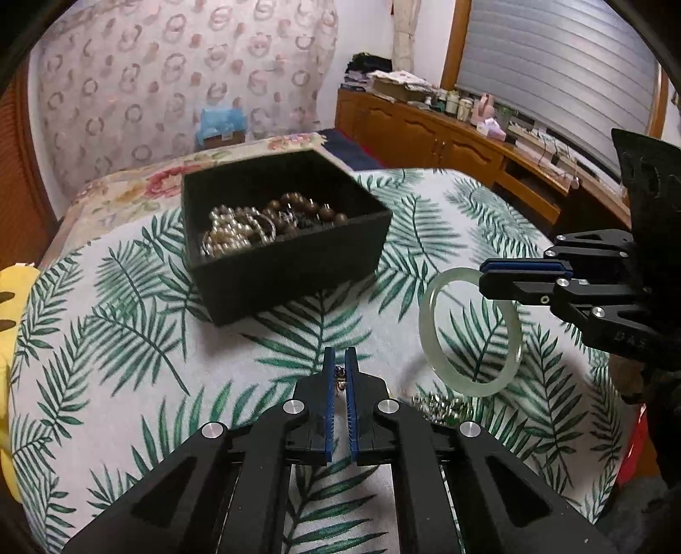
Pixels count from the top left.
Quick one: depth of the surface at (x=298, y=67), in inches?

It's about 55.7 in away.

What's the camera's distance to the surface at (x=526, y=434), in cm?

It's 12.5 cm away.

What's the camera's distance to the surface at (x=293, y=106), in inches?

Approximately 65.0 in.

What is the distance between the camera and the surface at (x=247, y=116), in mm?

Somewhere near 1553 mm.

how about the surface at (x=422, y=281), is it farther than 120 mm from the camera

yes

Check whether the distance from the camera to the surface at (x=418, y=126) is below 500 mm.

no

